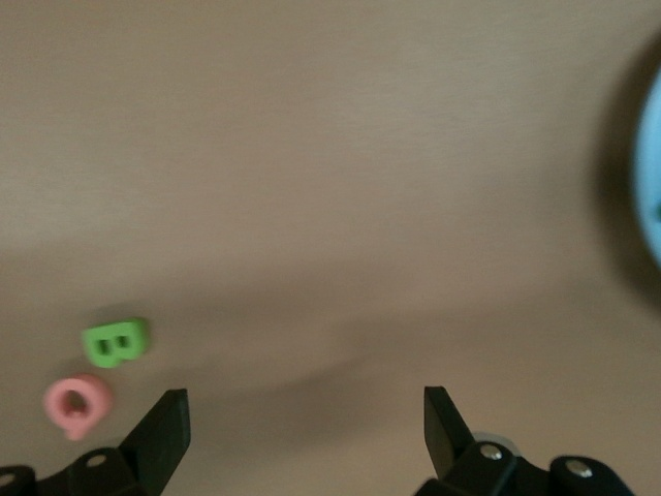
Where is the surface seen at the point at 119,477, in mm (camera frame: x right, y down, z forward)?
(-52, 55, 96)

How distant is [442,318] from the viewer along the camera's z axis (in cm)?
23.0

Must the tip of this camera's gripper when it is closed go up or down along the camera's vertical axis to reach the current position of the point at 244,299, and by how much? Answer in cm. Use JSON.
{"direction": "up", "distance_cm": 3.1}

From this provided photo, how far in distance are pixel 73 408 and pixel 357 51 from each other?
266 mm

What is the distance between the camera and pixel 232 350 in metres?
0.235

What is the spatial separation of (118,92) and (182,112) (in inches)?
1.44

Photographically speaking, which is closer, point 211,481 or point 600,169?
point 600,169

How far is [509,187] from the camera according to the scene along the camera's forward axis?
0.220m

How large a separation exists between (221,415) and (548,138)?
0.808 feet

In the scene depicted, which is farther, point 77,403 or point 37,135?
point 77,403

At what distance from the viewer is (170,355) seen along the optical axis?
0.236 metres

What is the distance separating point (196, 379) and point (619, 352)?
9.80 inches

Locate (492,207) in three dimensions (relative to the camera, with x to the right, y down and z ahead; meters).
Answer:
(0.089, -0.024, 0.222)

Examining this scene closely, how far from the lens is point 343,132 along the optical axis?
21.8 cm

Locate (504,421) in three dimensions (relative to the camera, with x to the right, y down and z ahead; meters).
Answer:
(0.103, 0.103, 0.238)

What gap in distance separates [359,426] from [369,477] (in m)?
0.035

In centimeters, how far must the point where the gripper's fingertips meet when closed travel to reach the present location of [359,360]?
7.6

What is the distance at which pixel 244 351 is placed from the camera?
0.235m

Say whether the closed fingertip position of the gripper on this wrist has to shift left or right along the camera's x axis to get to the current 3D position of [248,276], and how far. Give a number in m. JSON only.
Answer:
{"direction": "left", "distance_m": 0.037}

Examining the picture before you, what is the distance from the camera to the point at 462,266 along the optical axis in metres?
0.226

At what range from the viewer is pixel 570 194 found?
0.220 meters

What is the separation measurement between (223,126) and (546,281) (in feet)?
0.659

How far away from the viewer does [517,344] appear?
0.232m

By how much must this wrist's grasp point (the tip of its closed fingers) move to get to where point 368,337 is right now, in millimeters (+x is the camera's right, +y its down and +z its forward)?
(31, -9, 69)
